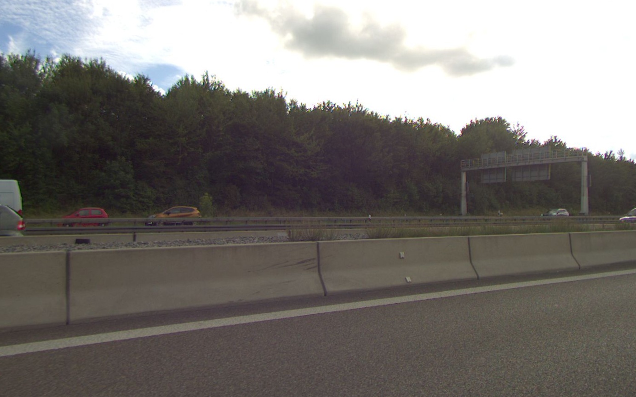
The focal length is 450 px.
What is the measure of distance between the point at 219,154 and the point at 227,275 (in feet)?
146

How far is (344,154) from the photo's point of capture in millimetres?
62450

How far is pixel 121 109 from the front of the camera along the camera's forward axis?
47.2m

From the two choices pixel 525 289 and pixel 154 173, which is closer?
pixel 525 289

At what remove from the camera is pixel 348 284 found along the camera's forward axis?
23.7 ft

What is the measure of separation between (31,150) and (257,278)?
140 feet

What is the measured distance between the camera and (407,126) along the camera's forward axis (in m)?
66.5

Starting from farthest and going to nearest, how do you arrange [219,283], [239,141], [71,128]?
1. [239,141]
2. [71,128]
3. [219,283]

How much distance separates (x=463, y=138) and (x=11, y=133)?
206 ft

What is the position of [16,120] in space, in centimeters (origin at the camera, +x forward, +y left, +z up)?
(4095, 2795, 693)

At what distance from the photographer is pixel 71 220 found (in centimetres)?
1331

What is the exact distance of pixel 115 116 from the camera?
4735 cm

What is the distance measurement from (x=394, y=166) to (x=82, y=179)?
41641 mm

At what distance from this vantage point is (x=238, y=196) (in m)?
52.1

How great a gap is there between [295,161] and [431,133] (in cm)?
2848

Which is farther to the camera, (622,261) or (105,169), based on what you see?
(105,169)

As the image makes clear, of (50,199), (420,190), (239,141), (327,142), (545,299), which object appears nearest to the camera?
(545,299)

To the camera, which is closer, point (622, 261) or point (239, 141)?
point (622, 261)

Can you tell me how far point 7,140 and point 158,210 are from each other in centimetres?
1443

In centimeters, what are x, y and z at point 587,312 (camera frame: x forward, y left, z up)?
(619, -359, -146)

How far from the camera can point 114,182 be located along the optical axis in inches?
1712

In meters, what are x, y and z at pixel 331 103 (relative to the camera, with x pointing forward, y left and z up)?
(66.79, -2.02, 13.47)

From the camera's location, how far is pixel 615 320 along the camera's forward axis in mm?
5845
